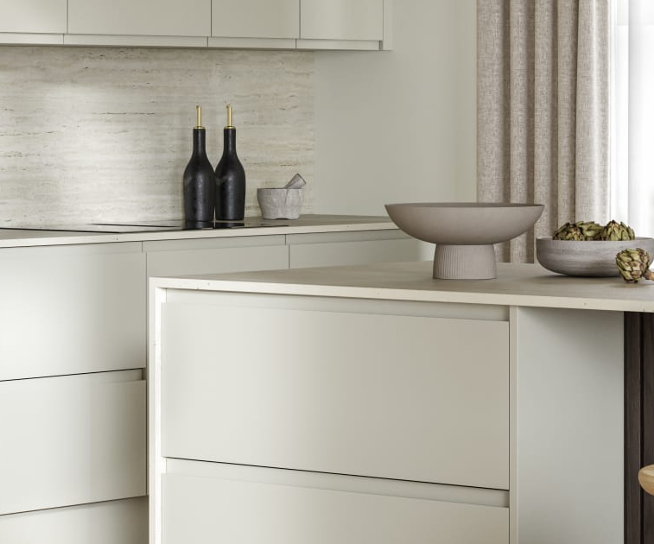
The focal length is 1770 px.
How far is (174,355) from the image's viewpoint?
12.1 feet

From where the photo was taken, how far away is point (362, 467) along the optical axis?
346 cm

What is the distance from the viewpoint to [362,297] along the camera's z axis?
345cm

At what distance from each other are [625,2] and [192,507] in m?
2.63

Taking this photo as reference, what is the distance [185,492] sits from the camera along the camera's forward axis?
3686 mm

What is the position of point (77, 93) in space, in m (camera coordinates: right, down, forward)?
(-0.82, -0.58, 5.76)

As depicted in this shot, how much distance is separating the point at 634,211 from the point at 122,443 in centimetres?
176

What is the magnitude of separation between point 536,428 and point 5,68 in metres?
2.86

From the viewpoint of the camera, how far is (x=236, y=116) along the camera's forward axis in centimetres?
616

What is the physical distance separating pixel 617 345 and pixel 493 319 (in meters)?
0.31

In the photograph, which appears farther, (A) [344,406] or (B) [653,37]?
(B) [653,37]

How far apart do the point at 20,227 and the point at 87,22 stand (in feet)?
2.27

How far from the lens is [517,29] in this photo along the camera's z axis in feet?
18.5

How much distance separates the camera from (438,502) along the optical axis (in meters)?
3.37

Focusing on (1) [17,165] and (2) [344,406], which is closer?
(2) [344,406]

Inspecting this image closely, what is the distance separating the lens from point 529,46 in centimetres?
566

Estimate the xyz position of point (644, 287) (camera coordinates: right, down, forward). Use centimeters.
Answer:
(60, 3, 337)

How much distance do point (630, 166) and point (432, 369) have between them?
7.77 feet

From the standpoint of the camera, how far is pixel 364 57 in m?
6.20

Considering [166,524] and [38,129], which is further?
[38,129]

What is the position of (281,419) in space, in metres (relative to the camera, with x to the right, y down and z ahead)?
(-0.09, 0.30, 3.56)
